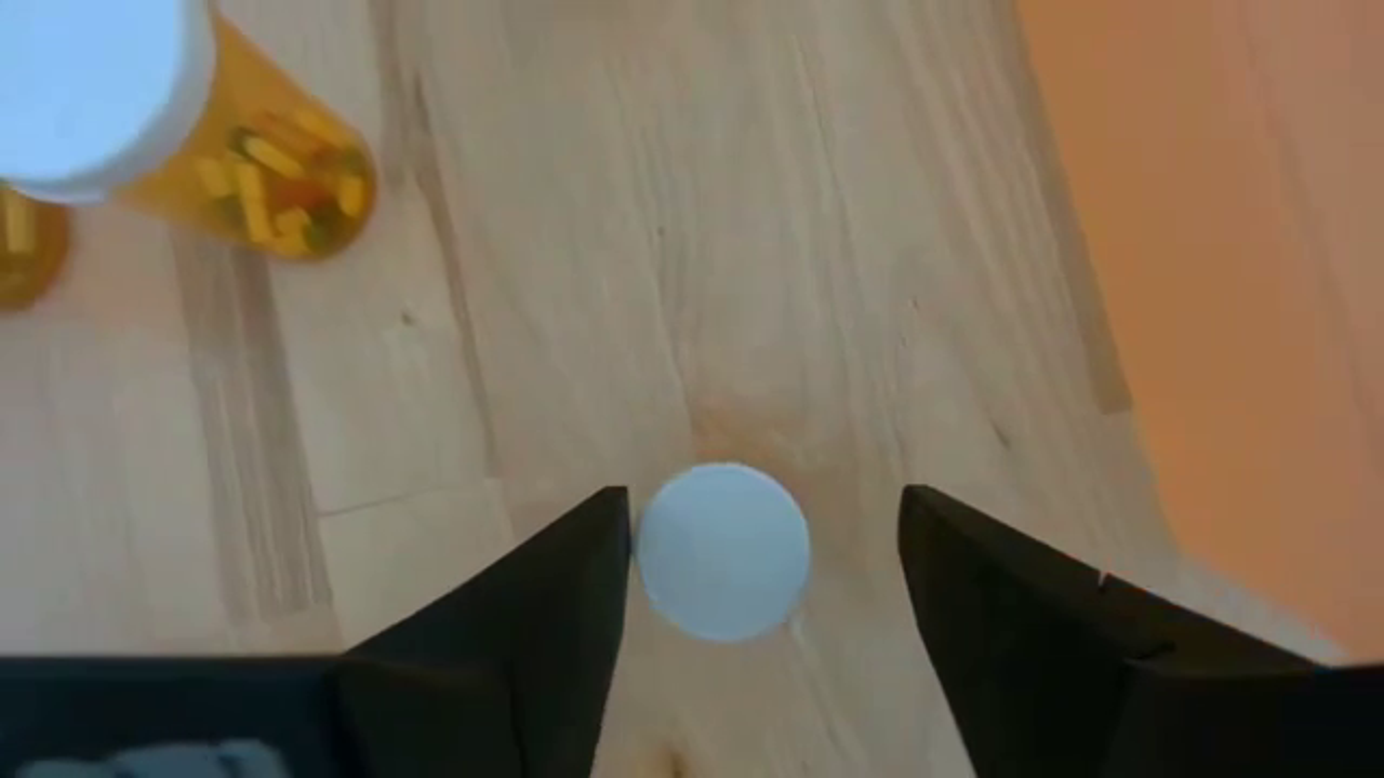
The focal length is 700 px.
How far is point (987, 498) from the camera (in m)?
0.16
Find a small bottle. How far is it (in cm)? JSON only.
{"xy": [725, 550], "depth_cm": 10.8}
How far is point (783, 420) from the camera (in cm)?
16.6
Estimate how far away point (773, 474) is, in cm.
16.5
